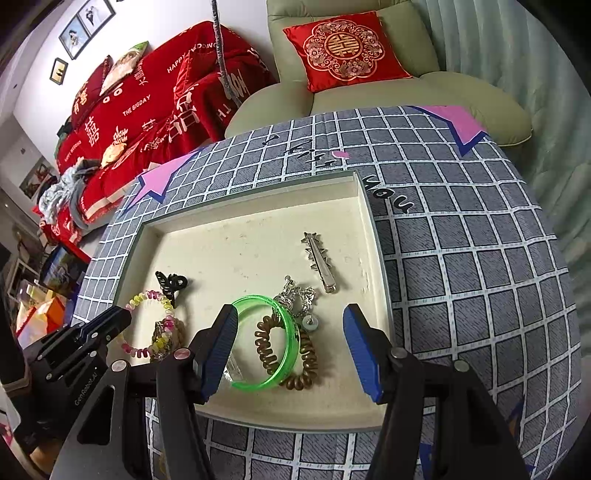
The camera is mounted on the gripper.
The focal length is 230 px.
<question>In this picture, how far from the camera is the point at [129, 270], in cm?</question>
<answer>24.6 cm</answer>
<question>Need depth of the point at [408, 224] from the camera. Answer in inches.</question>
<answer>7.6 in</answer>
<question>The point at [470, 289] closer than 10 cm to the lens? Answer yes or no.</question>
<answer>No</answer>
